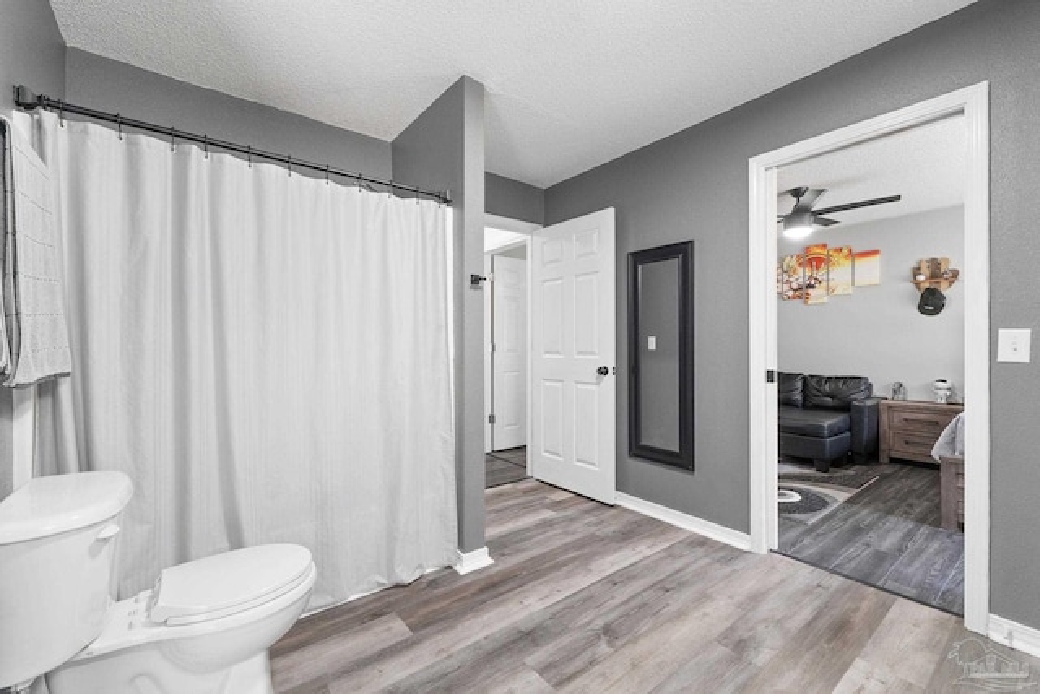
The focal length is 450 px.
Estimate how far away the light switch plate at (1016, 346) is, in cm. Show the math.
Edge pixels: (1014, 328), (1014, 363)
Actual size: about 13.2 cm
Size in the image = 363 - 328 = 35 px
Depth = focal length * actual size / size in the image = 450 * 13.2 / 35 = 169.7 cm
